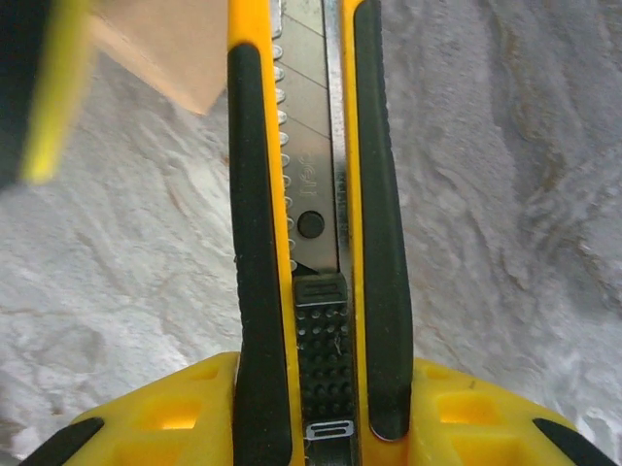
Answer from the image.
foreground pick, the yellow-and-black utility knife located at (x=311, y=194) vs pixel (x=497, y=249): yellow-and-black utility knife located at (x=311, y=194)
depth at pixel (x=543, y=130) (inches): 11.1
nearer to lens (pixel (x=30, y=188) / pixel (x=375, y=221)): pixel (x=375, y=221)
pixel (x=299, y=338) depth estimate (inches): 3.0
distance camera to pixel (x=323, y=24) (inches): 3.0
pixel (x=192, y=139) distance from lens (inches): 9.1
